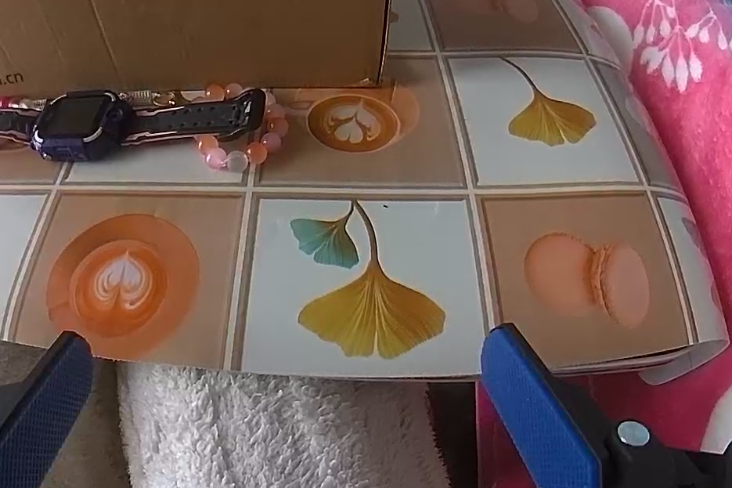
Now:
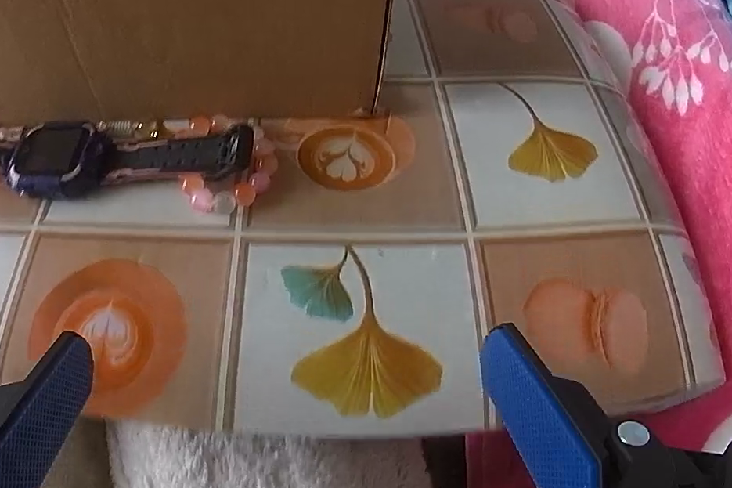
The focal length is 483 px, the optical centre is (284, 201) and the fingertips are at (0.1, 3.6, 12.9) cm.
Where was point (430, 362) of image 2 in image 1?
[433, 307]
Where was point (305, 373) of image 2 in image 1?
[312, 315]
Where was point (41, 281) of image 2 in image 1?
[61, 235]
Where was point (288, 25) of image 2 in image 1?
out of view
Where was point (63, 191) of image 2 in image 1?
[85, 152]
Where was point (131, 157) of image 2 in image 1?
[150, 121]
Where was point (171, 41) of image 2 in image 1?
[189, 12]
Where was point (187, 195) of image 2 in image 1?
[202, 154]
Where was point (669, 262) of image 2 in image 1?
[669, 223]
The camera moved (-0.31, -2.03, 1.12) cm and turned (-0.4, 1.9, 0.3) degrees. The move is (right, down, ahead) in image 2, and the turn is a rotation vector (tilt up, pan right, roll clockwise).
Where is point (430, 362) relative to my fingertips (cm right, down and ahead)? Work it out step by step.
In image 1: (433, 307)
Lens distortion: too large to triangulate
Estimated depth ≈ 16.5 cm
Right of the camera ≈ 5.4 cm
Down from the camera ≈ 5.9 cm
Offset = (right, down, depth) − fingertips = (5.4, 5.9, 16.5) − (0.1, 3.6, 12.9) = (5.3, 2.3, 3.6) cm
Between the fingers? no
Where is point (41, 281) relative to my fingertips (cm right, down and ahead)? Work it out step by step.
In image 1: (61, 235)
Lens distortion: too large to triangulate
Estimated depth ≈ 19.0 cm
Right of the camera ≈ -10.6 cm
Down from the camera ≈ 3.5 cm
Offset = (right, down, depth) − fingertips = (-10.6, 3.5, 19.0) − (0.1, 3.6, 12.9) = (-10.7, -0.1, 6.1) cm
Between the fingers? no
